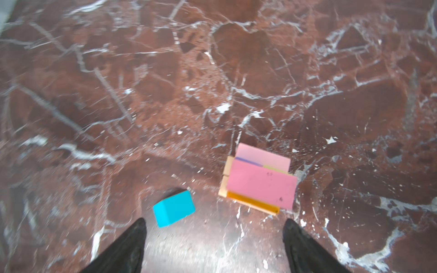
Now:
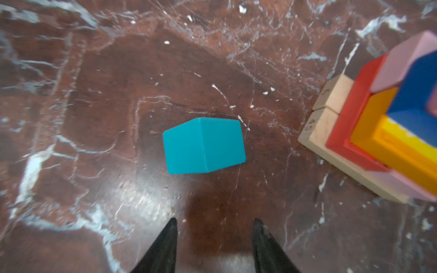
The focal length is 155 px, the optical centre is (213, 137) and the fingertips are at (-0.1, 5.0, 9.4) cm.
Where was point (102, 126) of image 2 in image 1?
[124, 211]
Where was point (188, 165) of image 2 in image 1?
[167, 221]
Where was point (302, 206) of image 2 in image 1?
[230, 229]
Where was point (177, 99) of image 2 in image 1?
[156, 187]
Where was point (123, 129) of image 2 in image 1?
[134, 209]
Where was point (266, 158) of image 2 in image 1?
[206, 207]
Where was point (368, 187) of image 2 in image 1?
[261, 210]
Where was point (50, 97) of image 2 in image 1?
[99, 203]
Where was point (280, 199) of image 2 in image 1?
[217, 228]
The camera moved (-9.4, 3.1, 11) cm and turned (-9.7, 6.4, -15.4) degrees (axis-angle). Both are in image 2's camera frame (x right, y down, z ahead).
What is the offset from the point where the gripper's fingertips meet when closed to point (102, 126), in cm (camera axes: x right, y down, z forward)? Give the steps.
Match in image 1: (124, 211)
Lens distortion: small, but non-square pixels can throw off triangulation
Estimated depth: about 11.6 cm
Right of the camera = (x - centre x) * depth / focal length = (102 - 213) * 11.6 / 155 = -8.3 cm
Down from the camera = (y - centre y) * depth / focal length = (126 - 137) * 11.6 / 155 = -0.8 cm
Offset = (right, down, depth) - fingertips = (-8.3, -0.8, 11.6) - (-0.1, 5.0, 9.4) = (-8.2, -5.8, 2.2) cm
Between the fingers? no
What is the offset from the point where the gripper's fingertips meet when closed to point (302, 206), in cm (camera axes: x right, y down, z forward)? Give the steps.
Match in image 1: (230, 229)
Lens distortion: small
With the camera's turn undone = (230, 229) rotated by (9.7, -6.4, 15.4) degrees = (192, 196)
Shift in x = 192 - 302 = -110 px
Pixels from centre = 192 - 213 = -21 px
Depth = (focal length * move right - pixels from centre * move ahead) / shift = (155 * (-9.4) - (-21) * 11) / (-110) = (-1457 - (-231)) / (-110) = -1226 / (-110) = 11.1 cm
Right of the camera: about 6.4 cm
Down from the camera: about 4.7 cm
Offset = (right, down, depth) - fingertips = (6.4, 4.7, 11.1) - (-0.1, 5.0, 9.4) = (6.5, -0.3, 1.7) cm
Between the fingers? no
